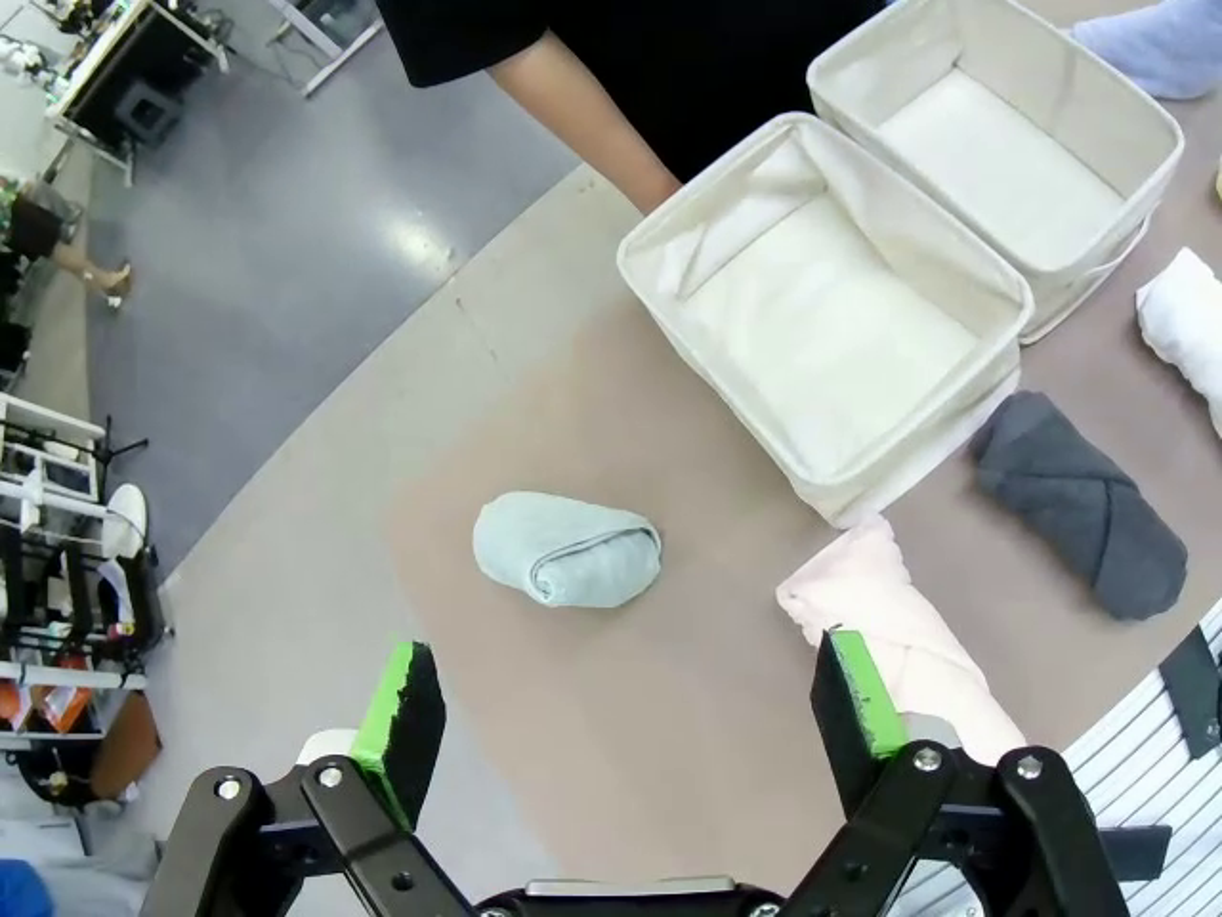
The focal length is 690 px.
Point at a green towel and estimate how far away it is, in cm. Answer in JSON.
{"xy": [569, 551], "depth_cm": 52.9}
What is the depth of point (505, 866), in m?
1.492
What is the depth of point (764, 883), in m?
0.508
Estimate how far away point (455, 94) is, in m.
2.272
